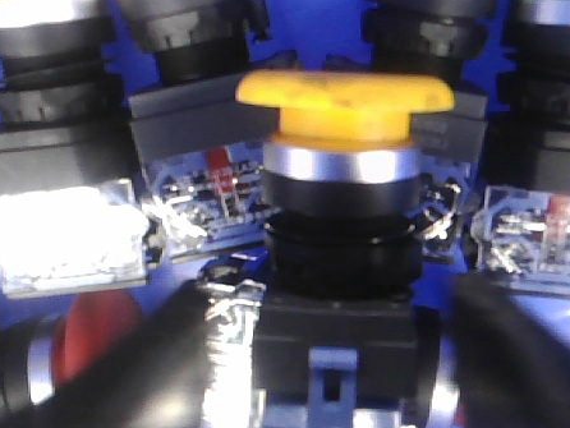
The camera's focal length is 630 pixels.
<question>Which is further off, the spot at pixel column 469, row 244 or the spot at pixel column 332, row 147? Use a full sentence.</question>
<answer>Looking at the spot at pixel column 469, row 244 and the spot at pixel column 332, row 147, the one further back is the spot at pixel column 469, row 244.</answer>
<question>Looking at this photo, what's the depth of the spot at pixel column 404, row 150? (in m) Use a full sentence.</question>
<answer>In camera coordinates, the spot at pixel column 404, row 150 has a depth of 0.101 m.</answer>
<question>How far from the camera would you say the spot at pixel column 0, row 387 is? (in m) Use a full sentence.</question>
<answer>The distance between the lens and the spot at pixel column 0, row 387 is 0.155 m.</answer>
